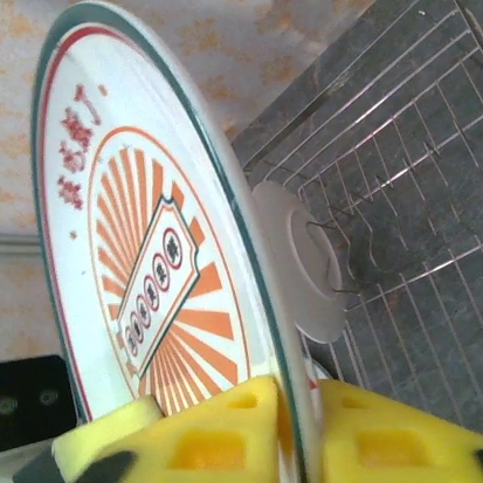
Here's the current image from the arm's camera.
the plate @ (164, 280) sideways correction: 0.046 meters to the left
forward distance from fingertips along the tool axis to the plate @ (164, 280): 0.059 meters
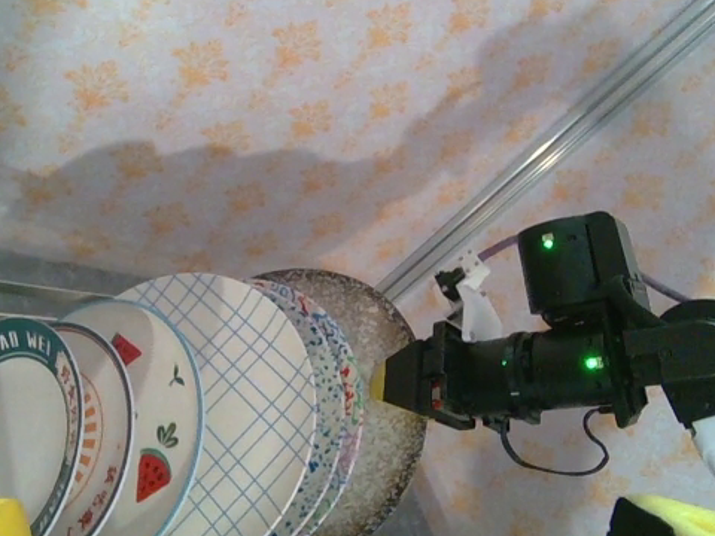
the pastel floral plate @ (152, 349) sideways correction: 0.122 meters to the left
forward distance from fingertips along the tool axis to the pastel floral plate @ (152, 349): 0.310 meters
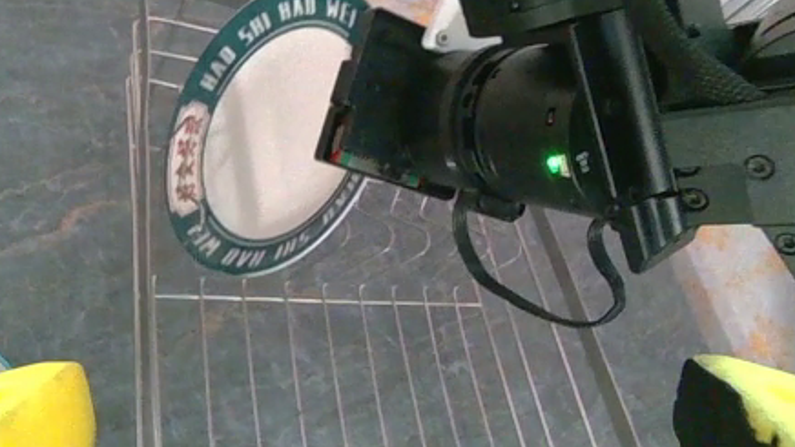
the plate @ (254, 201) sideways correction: 0.073 meters to the left
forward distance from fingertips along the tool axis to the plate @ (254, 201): 0.283 meters
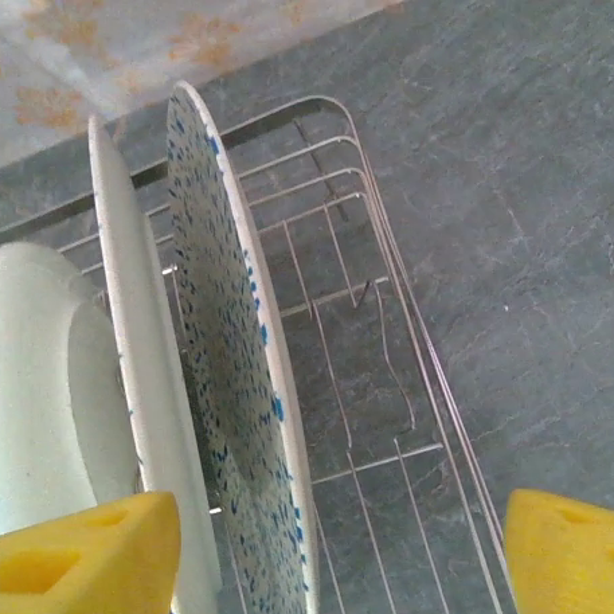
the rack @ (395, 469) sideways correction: 0.035 meters to the right
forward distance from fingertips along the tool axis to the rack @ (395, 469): 0.192 meters
